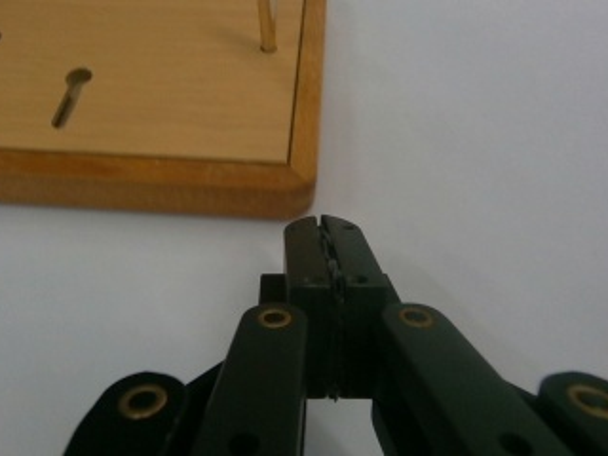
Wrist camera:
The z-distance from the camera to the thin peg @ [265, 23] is 14.4 cm.
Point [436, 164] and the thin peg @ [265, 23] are 8.0 cm apart.
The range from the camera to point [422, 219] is 14.4 cm.
